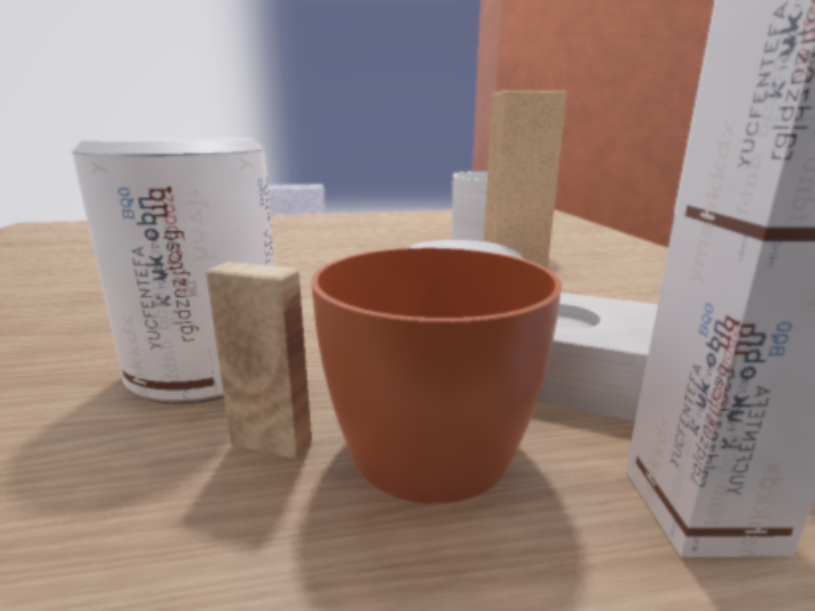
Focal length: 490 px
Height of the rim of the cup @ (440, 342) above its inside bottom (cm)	6.2
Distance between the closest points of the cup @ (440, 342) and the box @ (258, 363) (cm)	0.5
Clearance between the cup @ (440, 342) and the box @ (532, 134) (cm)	17.0
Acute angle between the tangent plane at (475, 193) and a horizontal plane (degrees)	90
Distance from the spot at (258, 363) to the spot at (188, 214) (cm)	6.6
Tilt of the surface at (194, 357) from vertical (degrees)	0
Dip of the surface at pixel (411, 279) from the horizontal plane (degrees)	87
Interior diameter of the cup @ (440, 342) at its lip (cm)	7.8
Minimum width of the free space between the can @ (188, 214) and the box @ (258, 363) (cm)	2.6
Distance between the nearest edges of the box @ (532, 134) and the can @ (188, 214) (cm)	18.0
